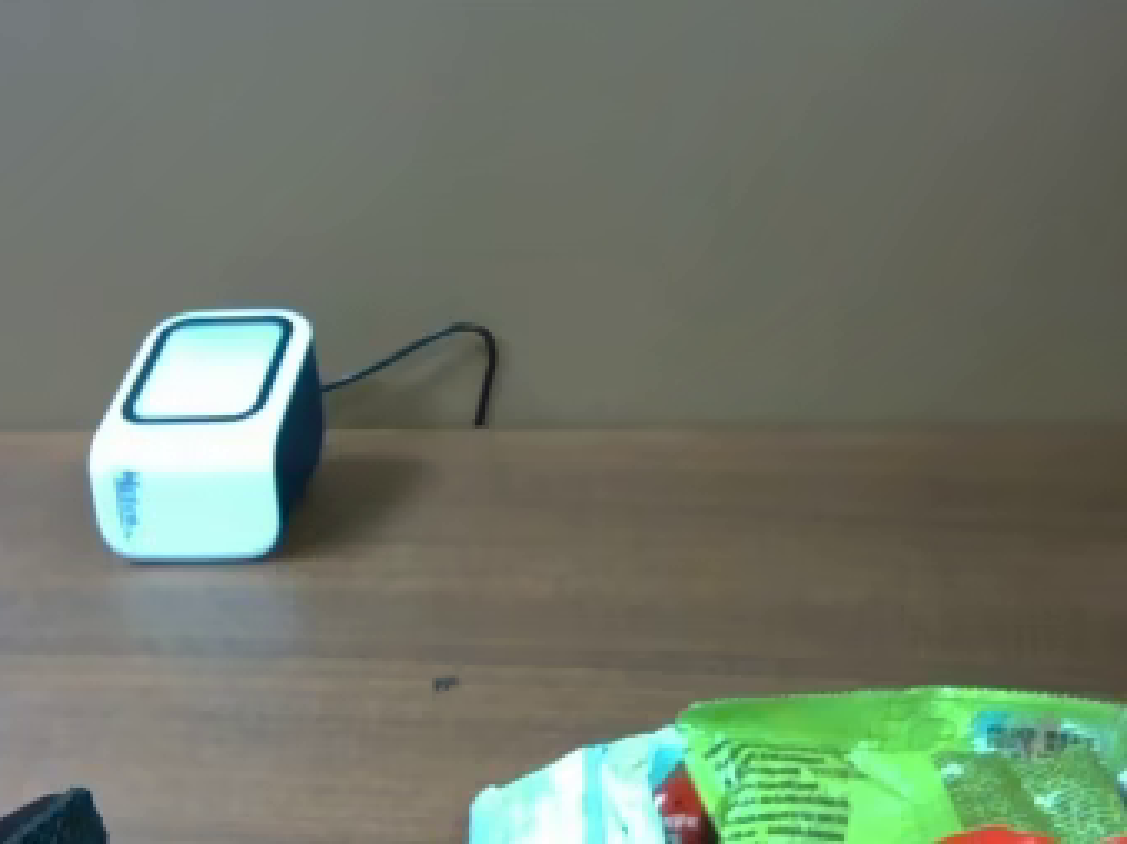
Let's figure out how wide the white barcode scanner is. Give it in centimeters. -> 10.2
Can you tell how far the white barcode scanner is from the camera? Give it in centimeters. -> 49.3
